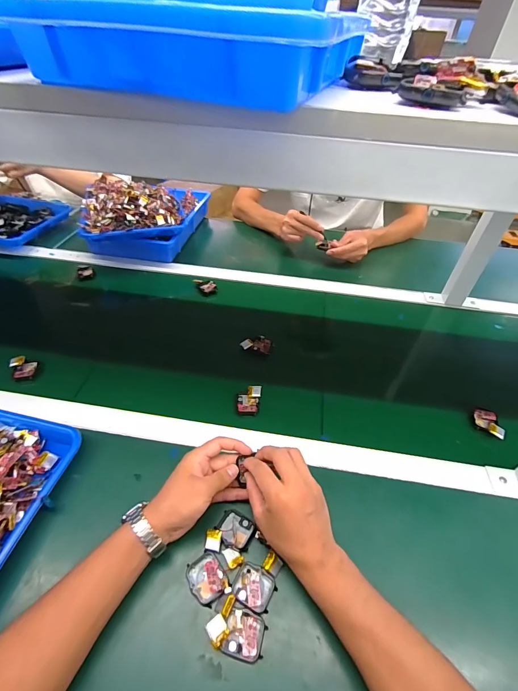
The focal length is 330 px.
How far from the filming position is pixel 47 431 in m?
0.473

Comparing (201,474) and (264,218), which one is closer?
(201,474)

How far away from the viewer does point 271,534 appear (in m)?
0.353

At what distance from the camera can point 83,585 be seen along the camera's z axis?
0.317 metres

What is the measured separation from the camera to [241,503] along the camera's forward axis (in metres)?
0.423

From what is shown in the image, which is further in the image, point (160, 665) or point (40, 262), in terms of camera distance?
point (40, 262)

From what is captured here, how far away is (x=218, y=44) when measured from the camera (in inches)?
7.01

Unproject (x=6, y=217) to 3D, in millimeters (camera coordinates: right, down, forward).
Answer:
(-669, -339, 875)

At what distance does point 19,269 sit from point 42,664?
3.122ft

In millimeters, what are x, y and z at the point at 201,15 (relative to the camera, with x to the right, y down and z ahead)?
(-28, -165, 164)

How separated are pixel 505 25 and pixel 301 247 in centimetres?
184.5

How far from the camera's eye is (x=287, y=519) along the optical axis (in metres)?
0.342

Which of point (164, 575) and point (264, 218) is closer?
point (164, 575)

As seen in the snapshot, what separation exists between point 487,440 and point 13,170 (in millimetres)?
1155

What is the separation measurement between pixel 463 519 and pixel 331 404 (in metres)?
0.230

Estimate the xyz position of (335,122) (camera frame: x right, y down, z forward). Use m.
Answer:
(0.052, -0.151, 0.224)

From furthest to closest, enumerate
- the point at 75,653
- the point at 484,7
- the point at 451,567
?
1. the point at 484,7
2. the point at 451,567
3. the point at 75,653

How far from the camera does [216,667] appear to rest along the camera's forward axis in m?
0.327

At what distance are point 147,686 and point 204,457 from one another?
213mm

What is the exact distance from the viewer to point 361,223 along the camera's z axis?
40.82 inches

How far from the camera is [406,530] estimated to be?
1.360 feet

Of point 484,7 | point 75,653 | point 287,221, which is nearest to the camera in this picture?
point 75,653

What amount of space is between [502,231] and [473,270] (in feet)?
0.292
